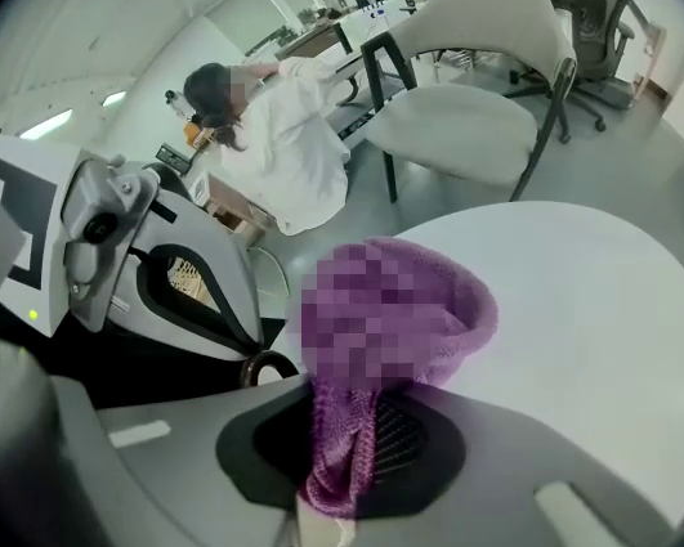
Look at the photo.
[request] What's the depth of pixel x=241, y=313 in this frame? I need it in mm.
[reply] Looks like 118 mm.
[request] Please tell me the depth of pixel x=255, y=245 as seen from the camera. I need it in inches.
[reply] It's roughly 52.4 in from the lens.
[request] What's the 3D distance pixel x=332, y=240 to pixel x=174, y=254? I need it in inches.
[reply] The distance is about 37.4 in.
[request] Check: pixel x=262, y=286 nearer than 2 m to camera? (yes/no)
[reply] yes
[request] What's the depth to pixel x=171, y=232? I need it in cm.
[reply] 9.0 cm or so.
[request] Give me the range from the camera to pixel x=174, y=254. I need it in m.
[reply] About 0.097 m.
